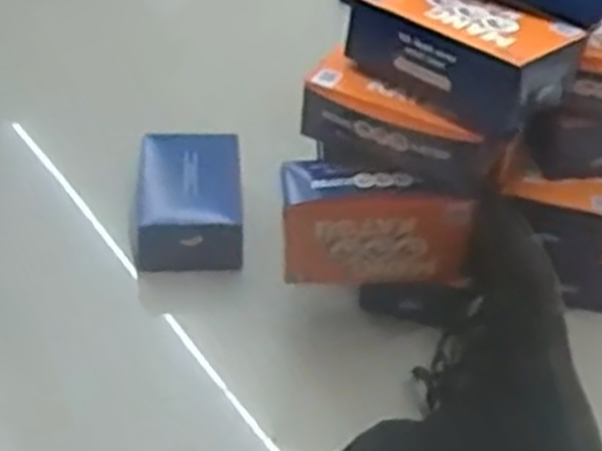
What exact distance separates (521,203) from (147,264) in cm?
38.3

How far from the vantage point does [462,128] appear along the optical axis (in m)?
0.86

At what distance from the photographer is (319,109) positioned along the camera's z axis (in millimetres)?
895

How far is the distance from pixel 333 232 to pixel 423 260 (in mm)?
98

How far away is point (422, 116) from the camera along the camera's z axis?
873 mm

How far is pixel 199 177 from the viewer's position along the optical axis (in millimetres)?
1077

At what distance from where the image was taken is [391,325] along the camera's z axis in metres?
1.03

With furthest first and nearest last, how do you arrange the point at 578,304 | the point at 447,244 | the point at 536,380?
the point at 578,304, the point at 447,244, the point at 536,380

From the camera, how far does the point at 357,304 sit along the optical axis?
1.05 meters

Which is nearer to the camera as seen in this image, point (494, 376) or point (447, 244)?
point (494, 376)

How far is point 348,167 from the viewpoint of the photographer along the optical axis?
90.1 cm

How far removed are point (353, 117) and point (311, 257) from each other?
0.461 ft

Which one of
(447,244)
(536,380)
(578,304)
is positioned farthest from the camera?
(578,304)

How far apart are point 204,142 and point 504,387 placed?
45.8 centimetres

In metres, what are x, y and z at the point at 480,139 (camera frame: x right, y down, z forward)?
(0.154, -0.074, 0.868)

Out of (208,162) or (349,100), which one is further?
(208,162)

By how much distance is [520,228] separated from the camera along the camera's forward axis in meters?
0.89

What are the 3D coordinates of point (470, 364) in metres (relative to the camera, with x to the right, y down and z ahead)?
(0.143, 0.117, 0.844)

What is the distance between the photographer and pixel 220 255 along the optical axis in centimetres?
103.1

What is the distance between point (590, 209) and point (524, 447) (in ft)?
0.88

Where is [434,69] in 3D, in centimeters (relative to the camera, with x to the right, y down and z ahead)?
(11.2, -13.2, 84.5)

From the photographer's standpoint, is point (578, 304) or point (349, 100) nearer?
point (349, 100)

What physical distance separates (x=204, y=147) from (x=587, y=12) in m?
0.44
